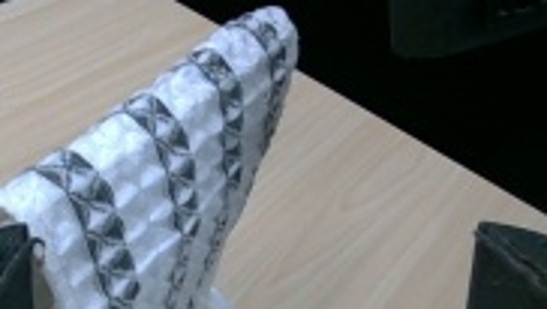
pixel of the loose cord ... not in view
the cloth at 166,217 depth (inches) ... 7
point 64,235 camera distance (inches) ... 6
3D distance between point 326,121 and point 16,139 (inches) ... 10
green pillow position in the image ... not in view
